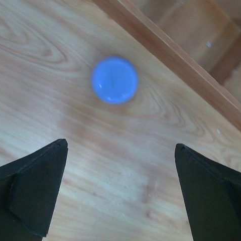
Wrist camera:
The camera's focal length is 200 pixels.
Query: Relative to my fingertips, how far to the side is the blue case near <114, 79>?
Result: 0.008 metres to the left
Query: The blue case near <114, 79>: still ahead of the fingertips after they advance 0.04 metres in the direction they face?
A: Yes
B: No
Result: A
